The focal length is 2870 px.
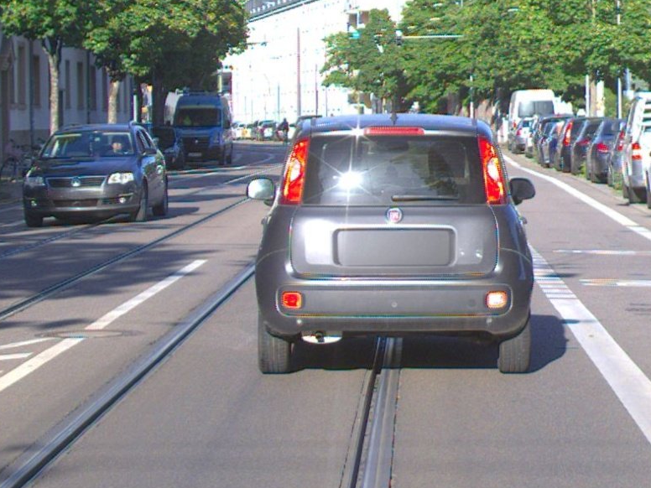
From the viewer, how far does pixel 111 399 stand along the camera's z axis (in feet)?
50.9

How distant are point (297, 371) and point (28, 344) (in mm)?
3796

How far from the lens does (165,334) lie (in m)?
20.2

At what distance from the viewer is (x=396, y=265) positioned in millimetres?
16137

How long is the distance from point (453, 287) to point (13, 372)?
9.44 feet

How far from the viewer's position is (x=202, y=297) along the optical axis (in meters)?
24.0

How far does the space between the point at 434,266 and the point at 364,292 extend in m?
0.50

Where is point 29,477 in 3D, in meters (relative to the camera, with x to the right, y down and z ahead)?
(-1.26, 0.99, 12.41)

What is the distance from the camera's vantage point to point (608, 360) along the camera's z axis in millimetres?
17982

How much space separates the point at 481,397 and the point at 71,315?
7.03 m

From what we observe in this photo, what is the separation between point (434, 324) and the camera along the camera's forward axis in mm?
15845

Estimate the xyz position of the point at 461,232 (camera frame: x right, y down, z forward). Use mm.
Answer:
(752, -60, 15849)

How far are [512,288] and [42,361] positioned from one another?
3549 mm

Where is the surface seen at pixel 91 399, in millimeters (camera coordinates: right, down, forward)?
(-1247, 827, 15494)

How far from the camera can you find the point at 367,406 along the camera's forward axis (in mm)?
15003

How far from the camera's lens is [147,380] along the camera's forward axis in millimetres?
16722

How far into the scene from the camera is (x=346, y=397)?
611 inches
